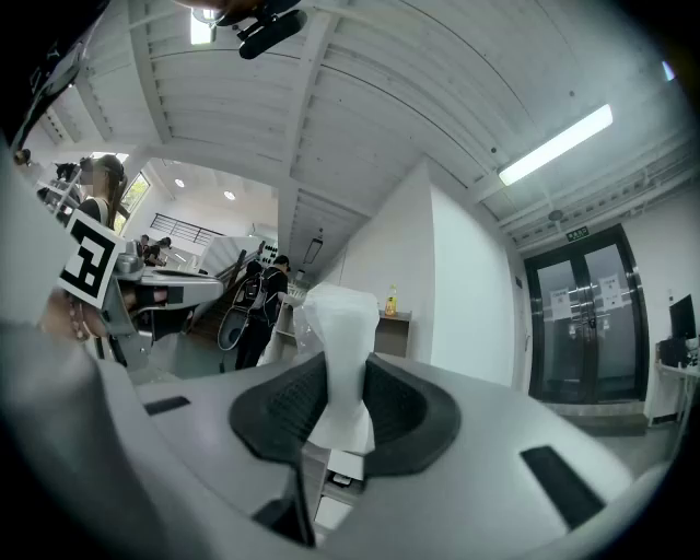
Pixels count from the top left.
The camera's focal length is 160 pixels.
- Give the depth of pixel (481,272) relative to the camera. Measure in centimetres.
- Roughly 120.2 cm from the viewpoint.
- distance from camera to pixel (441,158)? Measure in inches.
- 52.6 in.
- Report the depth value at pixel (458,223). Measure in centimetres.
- 122.8 cm or so.
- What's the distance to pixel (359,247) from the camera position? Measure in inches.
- Estimated at 94.8 in.
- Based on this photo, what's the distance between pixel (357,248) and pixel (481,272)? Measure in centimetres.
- Looks like 168.1 cm.
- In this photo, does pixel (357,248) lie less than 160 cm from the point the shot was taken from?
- no
